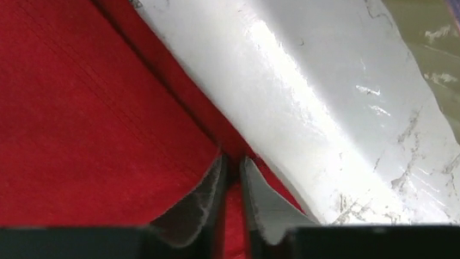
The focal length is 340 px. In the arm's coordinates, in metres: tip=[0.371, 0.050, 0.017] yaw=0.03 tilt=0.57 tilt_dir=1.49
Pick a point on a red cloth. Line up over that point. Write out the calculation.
Red cloth: pixel (90, 131)
Going straight down, the gripper lands at: (232, 163)
Gap right in the image ≈ -0.060 m
Gap up in the image ≈ 0.018 m
Image right, in the arm's axes = (cos(yaw), sin(yaw)) = (cos(0.03), sin(0.03)) = (1.000, 0.030)
Image up, in the arm's axes = (-sin(yaw), cos(yaw)) = (-0.030, 1.000)
Move = gap right × image right + gap up × image up = -0.060 × (1.000, 0.030) + 0.018 × (-0.030, 1.000) = (-0.061, 0.016) m
New position = tip + move = (0.371, 0.050) + (-0.061, 0.016) = (0.310, 0.066) m
Distance to move = √((-0.061)² + 0.016²) = 0.063 m
Lined up before the move (within 0.02 m)? 0.063 ≥ 0.02, so no
